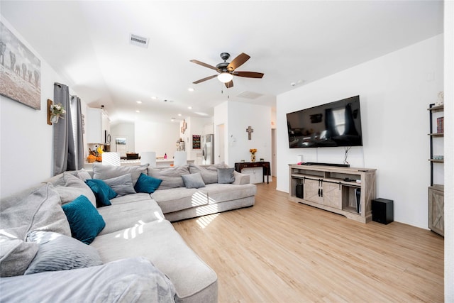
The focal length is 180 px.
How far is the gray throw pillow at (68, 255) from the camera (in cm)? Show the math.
Edge pixels: (24, 271), (103, 263)
Actual size ≈ 38.0 cm
Size in the image = √((103 − 24)² + (271 − 263)²) = 79 px
Depth = focal length × actual size ÷ size in the image = 180 × 38.0 ÷ 79 = 86.6 cm
